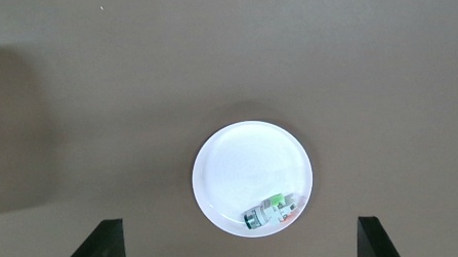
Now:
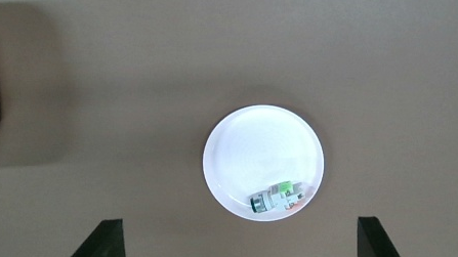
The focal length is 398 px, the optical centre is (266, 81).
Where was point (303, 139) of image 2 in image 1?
[289, 150]
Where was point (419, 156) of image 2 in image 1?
[404, 153]
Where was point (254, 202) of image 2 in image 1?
[248, 218]
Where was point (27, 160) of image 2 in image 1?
[14, 204]
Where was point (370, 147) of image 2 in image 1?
[355, 151]
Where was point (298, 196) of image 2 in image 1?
[291, 207]
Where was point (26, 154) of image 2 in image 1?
[13, 198]
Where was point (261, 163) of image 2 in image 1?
[251, 179]
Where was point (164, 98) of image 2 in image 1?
[147, 126]
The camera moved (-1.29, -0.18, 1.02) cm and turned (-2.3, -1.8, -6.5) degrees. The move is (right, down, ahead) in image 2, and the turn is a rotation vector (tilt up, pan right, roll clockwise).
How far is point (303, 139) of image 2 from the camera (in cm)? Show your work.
Match in image 1: (289, 150)
Lens distortion: small
Without the rotation = (289, 150) rotated by (2.3, 1.8, 6.5) degrees = (294, 137)
Parallax in x = 294 - 303 = -9 px, too small to triangulate
Estimated depth ≈ 60.9 cm
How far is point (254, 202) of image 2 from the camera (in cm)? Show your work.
Match in image 1: (248, 218)
Lens distortion: small
Without the rotation = (248, 218) rotated by (2.3, 1.8, 6.5) degrees = (246, 198)
Parallax in x = 246 - 254 = -8 px, too small to triangulate
Estimated depth ≈ 61.0 cm
